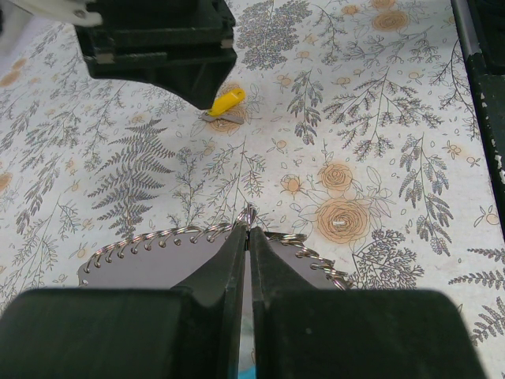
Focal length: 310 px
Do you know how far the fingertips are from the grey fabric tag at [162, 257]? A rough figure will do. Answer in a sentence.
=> The distance separating the grey fabric tag at [162, 257] from the fingertips is 62 millimetres.
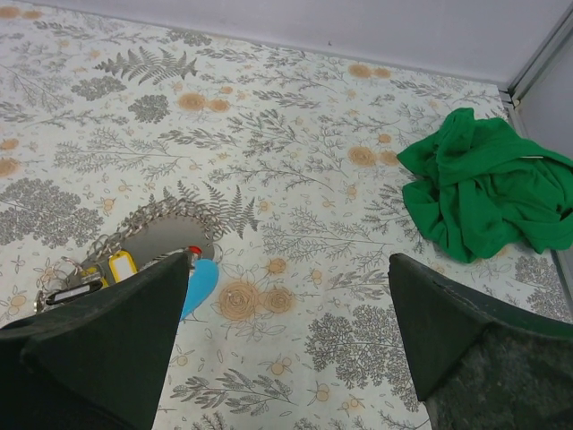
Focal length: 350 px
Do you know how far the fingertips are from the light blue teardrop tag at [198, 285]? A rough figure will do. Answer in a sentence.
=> The distance separating the light blue teardrop tag at [198, 285] from the fingertips is 236 millimetres.
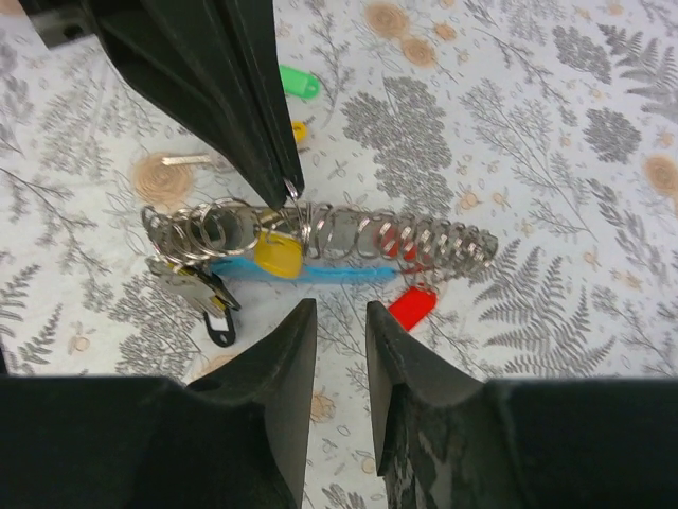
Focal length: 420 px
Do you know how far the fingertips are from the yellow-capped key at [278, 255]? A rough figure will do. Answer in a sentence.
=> The distance separating the yellow-capped key at [278, 255] from the fingertips is 33 millimetres.
